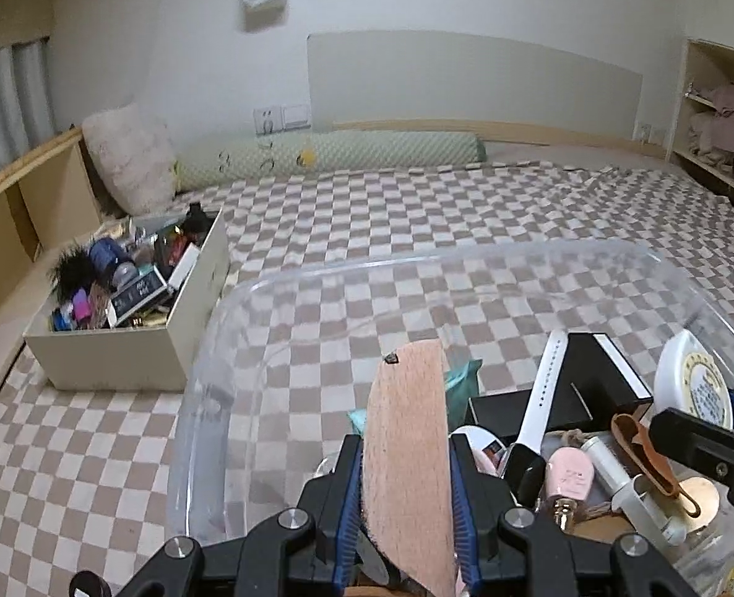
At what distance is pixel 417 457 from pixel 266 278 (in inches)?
7.64

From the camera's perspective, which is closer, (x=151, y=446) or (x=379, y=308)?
(x=379, y=308)

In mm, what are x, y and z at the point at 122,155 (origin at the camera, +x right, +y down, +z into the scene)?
(-590, -362, 730)

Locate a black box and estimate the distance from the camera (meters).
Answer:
[598,371], 0.273 meters

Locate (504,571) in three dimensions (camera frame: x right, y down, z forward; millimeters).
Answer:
(26, 53, 56)

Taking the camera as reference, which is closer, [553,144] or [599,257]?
[599,257]

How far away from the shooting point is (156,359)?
0.406 meters

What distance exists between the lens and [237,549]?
6.8 centimetres

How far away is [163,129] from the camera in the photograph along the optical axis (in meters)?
0.931

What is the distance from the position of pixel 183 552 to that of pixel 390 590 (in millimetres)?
182

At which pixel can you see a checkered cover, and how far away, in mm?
[406, 223], 740 mm

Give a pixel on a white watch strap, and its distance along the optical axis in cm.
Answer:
(543, 396), 27.1 cm

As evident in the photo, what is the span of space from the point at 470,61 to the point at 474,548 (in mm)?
1212

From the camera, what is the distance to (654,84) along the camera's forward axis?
0.950m

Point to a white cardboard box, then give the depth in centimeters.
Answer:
(122, 353), 39.4 centimeters

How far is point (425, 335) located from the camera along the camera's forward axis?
19.17 inches

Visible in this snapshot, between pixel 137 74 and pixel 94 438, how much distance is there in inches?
41.26

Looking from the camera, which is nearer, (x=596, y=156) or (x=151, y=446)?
(x=151, y=446)

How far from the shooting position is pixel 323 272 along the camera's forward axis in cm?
26.6

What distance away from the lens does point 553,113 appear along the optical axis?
41.69 inches

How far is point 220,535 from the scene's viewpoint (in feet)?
0.471

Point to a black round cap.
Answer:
[91,591]

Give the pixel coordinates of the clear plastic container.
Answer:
[202,421]
